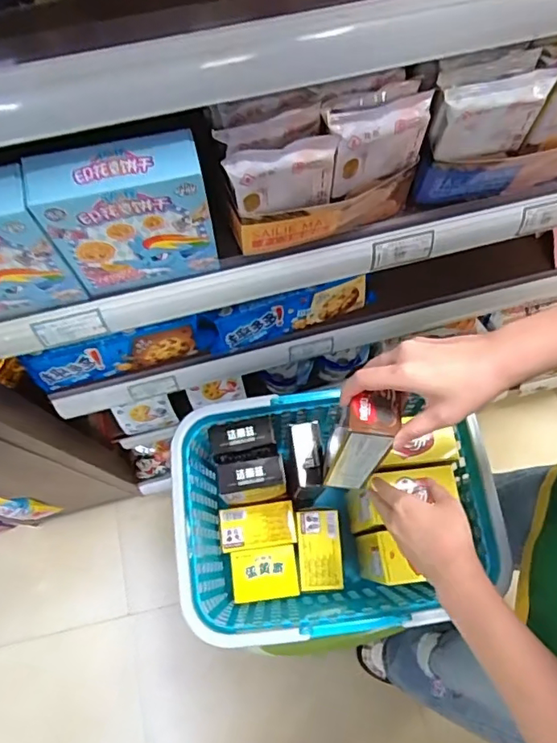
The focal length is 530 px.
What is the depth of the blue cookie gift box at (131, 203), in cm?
43.5
